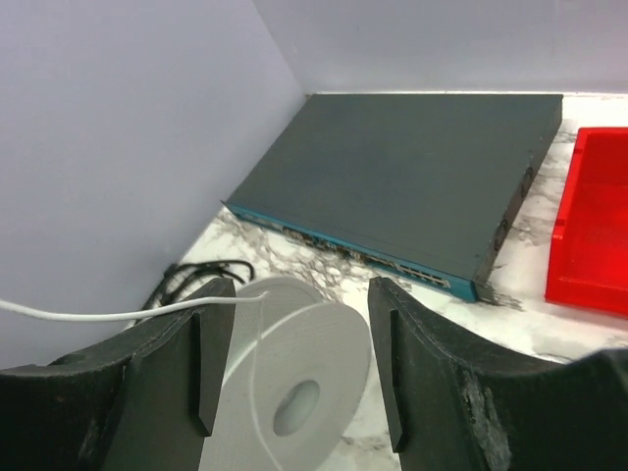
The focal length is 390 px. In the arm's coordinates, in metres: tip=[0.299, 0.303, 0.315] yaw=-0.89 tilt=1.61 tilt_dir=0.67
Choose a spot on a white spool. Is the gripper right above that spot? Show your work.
White spool: pixel (315, 348)
Going straight down, the gripper lands at: (442, 446)
Error right in the picture ~ -0.074 m
Error up in the picture ~ 0.064 m
Picture right, in the arm's axes = (cos(yaw), sin(yaw)) = (cos(-0.89), sin(-0.89)) = (0.629, -0.777)
Picture up, in the arm's axes = (-sin(yaw), cos(yaw)) = (0.777, 0.629)
Move = error right * picture right + error up * picture up = -0.074 * (0.629, -0.777) + 0.064 * (0.777, 0.629) = (0.003, 0.098) m
Target = tip + move = (0.299, 0.303) + (0.003, 0.098) = (0.302, 0.401) m
Distance to move = sqrt(0.003**2 + 0.098**2) = 0.098 m
Lined up (within 0.02 m)? 0.098 >= 0.02, so no
